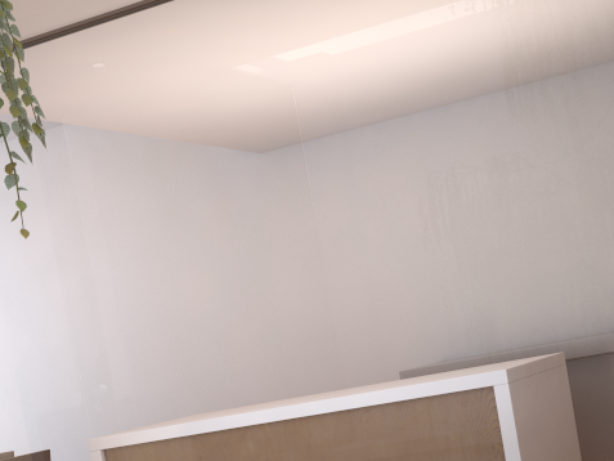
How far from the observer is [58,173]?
16.1 feet

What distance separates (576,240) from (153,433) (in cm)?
198

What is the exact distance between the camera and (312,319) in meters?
4.29

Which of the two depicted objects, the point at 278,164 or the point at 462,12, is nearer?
the point at 462,12

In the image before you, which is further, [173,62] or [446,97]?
[173,62]

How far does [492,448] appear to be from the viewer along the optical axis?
12.8ft

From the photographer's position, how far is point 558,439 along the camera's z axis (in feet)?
12.4

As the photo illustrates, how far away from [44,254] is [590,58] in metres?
2.47

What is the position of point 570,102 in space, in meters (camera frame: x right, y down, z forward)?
(0.91, -0.45, 3.79)

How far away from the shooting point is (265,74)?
4.41m

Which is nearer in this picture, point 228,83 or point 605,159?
point 605,159

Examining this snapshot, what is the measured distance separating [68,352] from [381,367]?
4.83ft

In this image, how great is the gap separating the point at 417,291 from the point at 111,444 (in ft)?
5.13

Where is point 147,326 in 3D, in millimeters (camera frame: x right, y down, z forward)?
(-643, 405, 4681)

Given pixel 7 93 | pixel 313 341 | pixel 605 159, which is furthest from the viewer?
pixel 313 341

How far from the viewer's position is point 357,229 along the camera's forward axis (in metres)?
4.20

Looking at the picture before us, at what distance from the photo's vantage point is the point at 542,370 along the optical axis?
12.5ft

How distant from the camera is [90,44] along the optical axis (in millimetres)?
4822

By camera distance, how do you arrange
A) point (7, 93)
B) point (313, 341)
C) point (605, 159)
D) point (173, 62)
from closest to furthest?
1. point (7, 93)
2. point (605, 159)
3. point (313, 341)
4. point (173, 62)

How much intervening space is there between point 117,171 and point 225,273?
65 centimetres

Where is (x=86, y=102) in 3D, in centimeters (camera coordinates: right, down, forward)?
(-89, -50, 483)

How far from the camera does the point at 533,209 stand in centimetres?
385

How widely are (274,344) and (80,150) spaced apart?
1.20m
